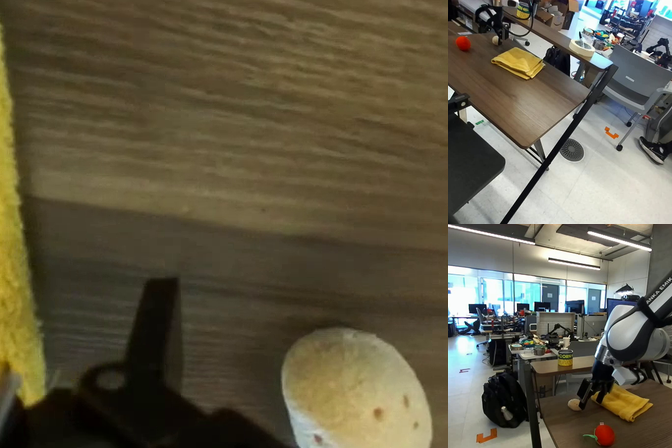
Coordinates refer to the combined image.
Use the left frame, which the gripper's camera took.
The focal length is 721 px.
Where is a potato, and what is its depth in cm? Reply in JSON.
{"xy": [356, 395], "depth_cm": 20.6}
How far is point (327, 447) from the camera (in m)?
0.206
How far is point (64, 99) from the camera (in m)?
0.165
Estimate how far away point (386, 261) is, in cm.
20.7
